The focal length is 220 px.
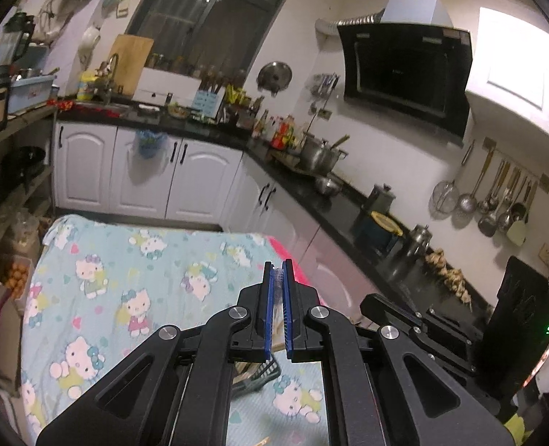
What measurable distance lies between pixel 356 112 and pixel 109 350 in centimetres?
171.5

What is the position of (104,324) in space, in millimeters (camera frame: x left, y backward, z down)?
(337, -314, 205)

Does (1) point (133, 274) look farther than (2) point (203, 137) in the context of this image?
No

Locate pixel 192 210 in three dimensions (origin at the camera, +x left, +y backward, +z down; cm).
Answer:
(57.3, -149.5, -8.3)

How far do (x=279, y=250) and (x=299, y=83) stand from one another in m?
1.70

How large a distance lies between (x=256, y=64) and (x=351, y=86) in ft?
2.78

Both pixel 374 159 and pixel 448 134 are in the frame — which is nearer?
pixel 448 134

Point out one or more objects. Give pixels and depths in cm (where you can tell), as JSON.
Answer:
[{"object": "light blue cartoon-cat cloth", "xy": [130, 275], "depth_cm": 44.6}, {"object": "black counter", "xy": [347, 211], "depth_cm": 97.7}, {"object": "clear plastic utensil handle", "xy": [277, 275]}]

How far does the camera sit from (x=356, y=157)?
53.25 inches

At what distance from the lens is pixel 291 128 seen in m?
1.66

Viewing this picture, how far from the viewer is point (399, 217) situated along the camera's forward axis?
109.0 cm

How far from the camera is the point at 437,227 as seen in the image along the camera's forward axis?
0.91 m

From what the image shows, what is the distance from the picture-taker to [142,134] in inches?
39.41

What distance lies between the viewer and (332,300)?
74.8cm

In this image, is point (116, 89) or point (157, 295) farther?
point (116, 89)

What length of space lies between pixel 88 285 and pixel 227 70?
1.84 meters

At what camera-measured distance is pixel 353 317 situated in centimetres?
66.6

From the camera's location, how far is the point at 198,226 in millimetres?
1580
